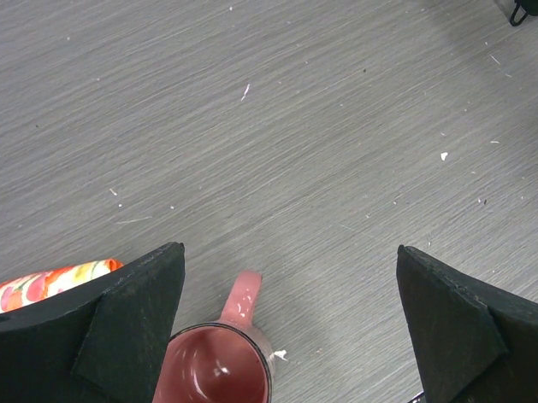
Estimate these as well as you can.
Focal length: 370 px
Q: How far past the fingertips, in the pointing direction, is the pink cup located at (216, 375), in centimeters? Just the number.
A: 1.9
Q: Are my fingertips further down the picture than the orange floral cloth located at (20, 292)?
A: no
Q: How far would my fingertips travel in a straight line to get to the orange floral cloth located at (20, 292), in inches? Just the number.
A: 12.1
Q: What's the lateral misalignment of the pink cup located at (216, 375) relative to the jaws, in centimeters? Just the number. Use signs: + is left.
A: +7.2
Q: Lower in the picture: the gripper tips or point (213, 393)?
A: point (213, 393)
